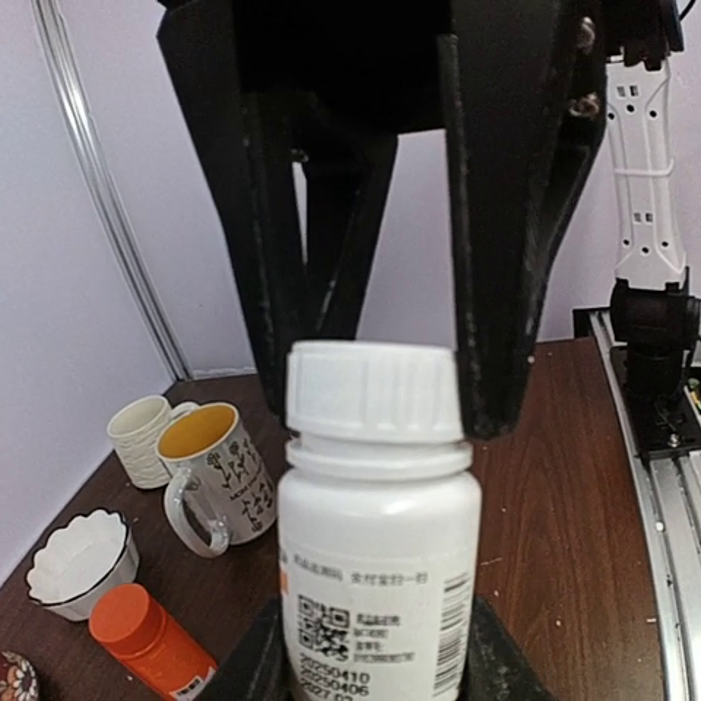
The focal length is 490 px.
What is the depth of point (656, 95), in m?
0.289
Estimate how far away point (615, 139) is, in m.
0.332
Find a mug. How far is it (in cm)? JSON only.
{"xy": [221, 481], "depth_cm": 41.4}
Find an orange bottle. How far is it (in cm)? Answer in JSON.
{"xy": [130, 624], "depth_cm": 26.3}
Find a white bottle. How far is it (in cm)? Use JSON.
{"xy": [380, 500], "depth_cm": 6.2}
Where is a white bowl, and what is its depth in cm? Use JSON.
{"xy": [88, 555], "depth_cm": 46.5}
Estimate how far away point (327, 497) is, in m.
0.064
